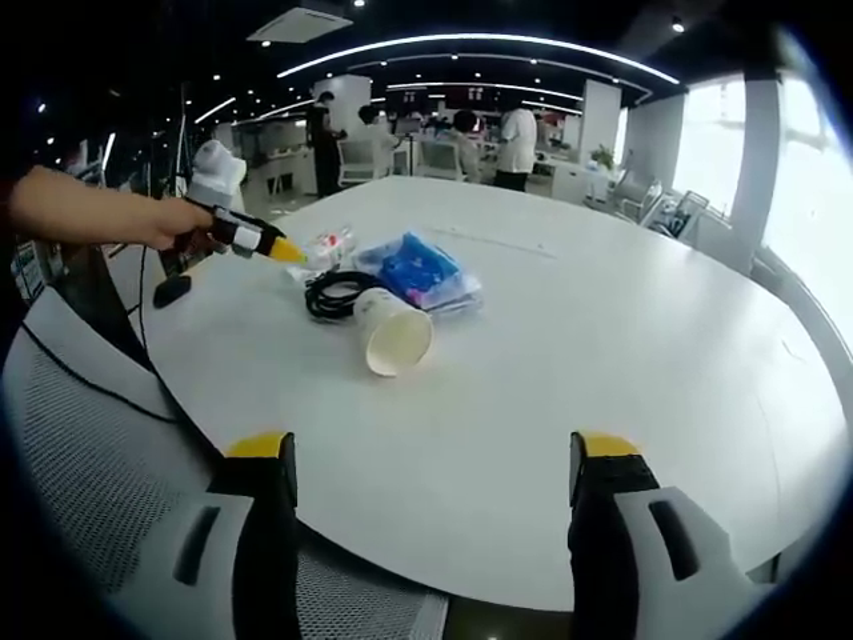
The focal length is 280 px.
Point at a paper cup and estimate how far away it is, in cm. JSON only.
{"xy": [395, 330], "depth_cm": 26.2}
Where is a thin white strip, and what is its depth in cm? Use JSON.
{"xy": [547, 92], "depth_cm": 381.0}
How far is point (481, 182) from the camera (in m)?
2.289
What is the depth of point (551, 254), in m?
0.538
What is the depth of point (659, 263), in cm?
55.9
